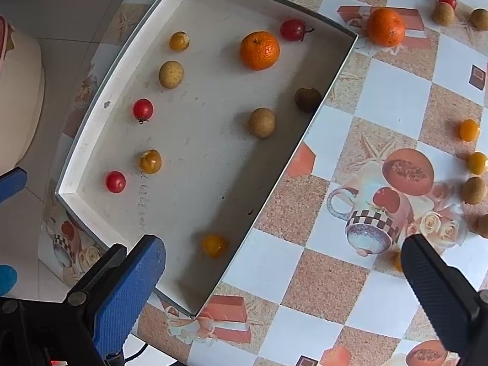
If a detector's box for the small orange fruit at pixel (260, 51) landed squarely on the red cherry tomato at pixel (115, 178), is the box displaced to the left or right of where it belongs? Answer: Left.
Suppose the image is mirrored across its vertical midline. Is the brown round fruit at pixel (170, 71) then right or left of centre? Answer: Right.
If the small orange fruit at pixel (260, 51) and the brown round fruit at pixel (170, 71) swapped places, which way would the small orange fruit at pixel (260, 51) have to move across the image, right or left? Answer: Left.
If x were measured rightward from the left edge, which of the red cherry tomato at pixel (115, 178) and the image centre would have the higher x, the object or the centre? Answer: The centre.
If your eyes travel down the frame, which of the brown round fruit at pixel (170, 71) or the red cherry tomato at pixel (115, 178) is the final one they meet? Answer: The red cherry tomato.
